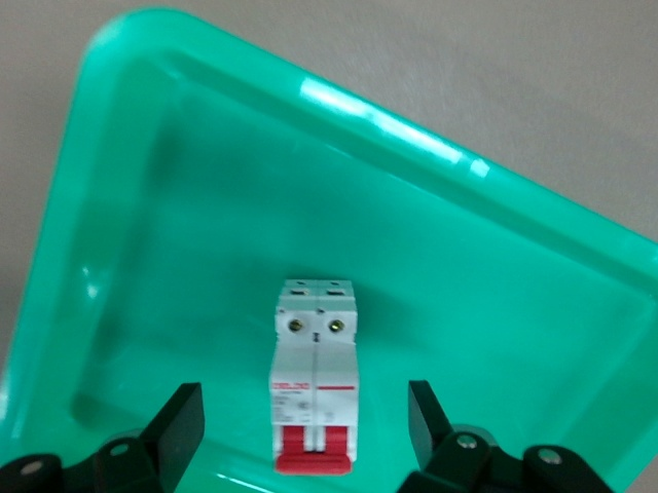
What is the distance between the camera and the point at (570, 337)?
The point at (570, 337) sits about 22.4 cm away.
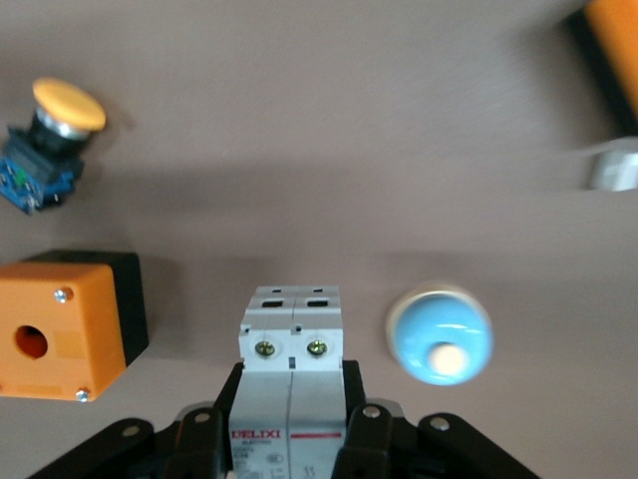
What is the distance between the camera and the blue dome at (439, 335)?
The blue dome at (439, 335) sits about 22.8 cm away.
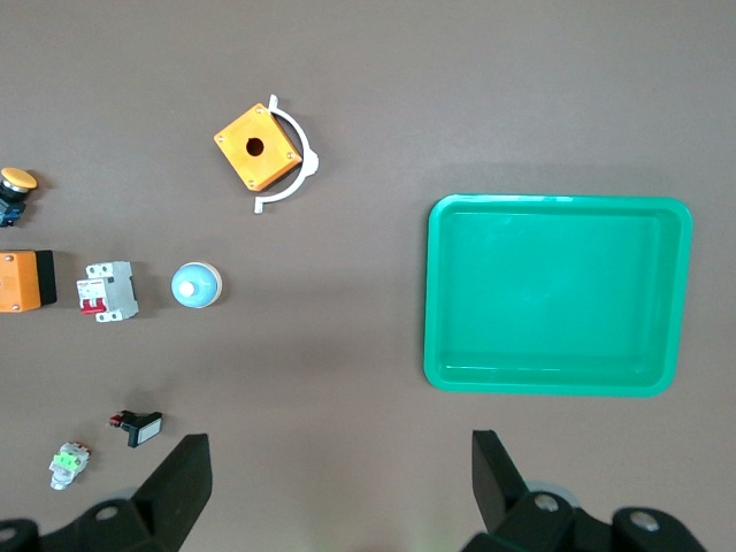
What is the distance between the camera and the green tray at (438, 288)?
The green tray at (438, 288) sits about 58.1 cm away.
